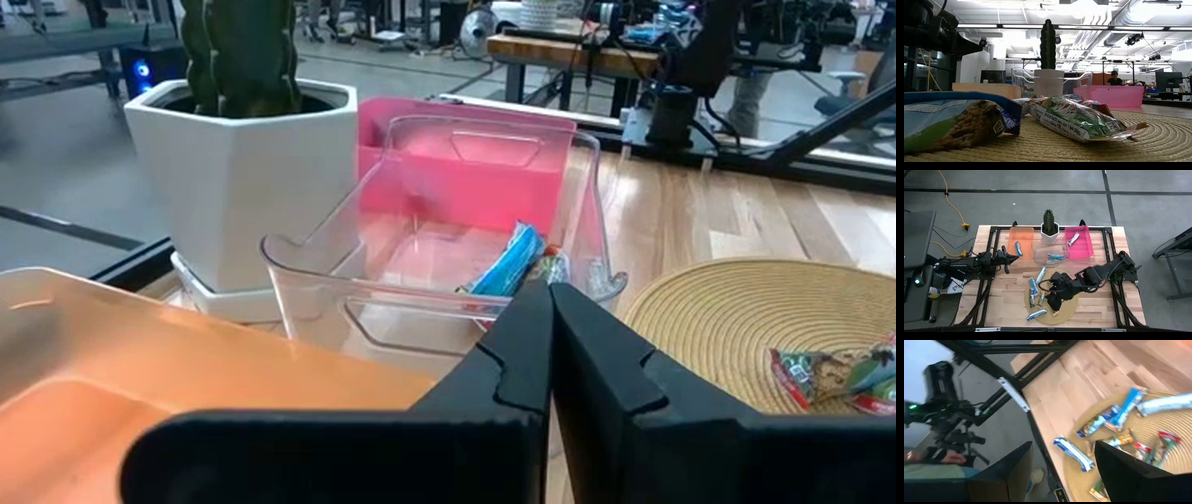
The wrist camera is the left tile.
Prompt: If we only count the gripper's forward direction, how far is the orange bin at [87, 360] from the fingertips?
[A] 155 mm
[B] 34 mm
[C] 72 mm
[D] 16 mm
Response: [A]

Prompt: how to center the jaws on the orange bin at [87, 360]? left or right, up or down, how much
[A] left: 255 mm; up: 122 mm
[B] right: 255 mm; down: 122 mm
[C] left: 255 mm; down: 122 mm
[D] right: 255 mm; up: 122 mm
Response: [C]

